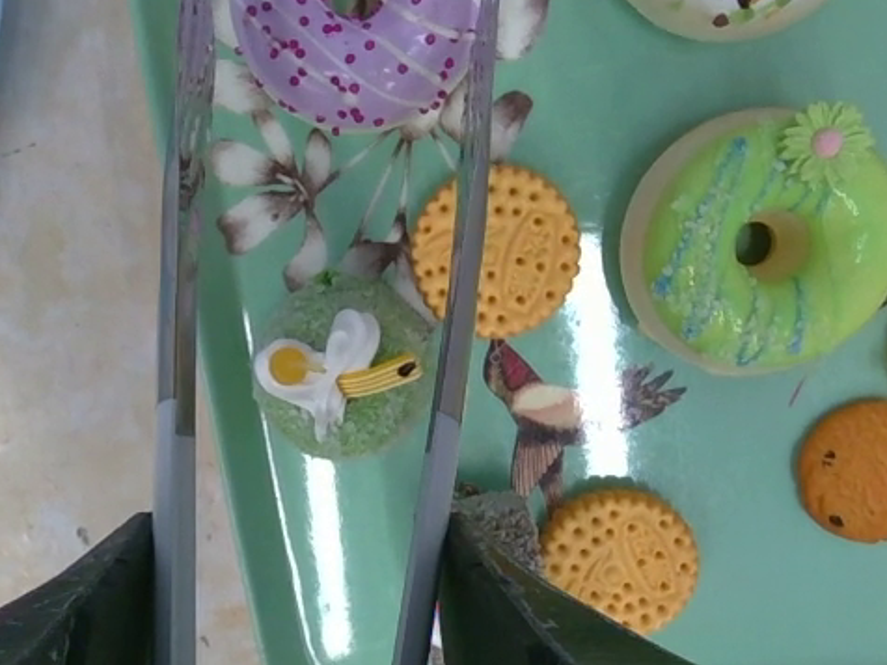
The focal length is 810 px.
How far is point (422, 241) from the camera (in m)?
0.229
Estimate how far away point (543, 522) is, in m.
0.255
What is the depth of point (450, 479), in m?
0.150
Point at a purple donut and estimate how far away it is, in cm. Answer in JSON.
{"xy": [354, 71], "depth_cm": 17.2}
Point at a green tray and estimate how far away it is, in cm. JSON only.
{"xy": [826, 617], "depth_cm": 25.3}
